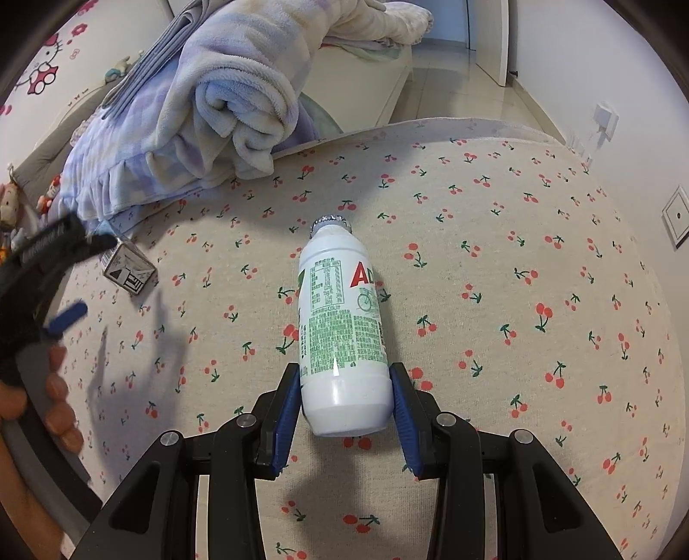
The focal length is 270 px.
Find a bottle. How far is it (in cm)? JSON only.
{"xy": [342, 328], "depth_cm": 10.4}
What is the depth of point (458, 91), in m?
0.99
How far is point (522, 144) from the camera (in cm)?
19.9
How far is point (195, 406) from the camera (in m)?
0.14
